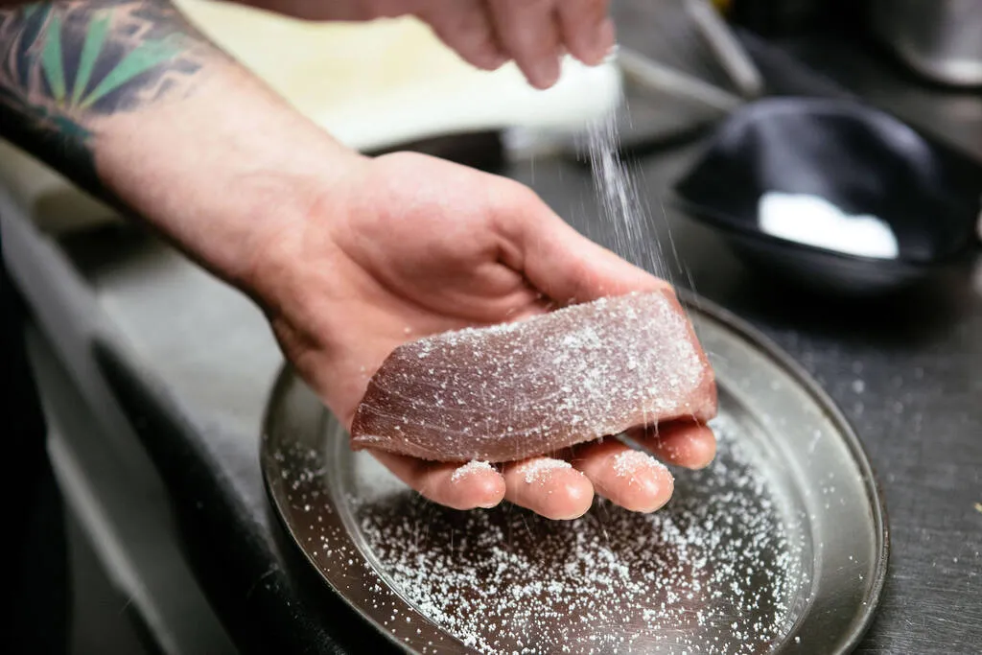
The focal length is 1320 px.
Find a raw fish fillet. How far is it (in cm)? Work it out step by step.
Pixel: (537, 382)
Edge pixels: (355, 417), (702, 353)
Size in the image = sqrt((702 - 355)^2 + (417 - 353)^2) = 353 px
Real size: about 13.0 cm
Distance from the camera = focal length * real size / size in the image = 1320 * 13.0 / 353 = 48.6 cm
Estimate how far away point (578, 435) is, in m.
0.478
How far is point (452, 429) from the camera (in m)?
0.481
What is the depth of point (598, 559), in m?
0.484
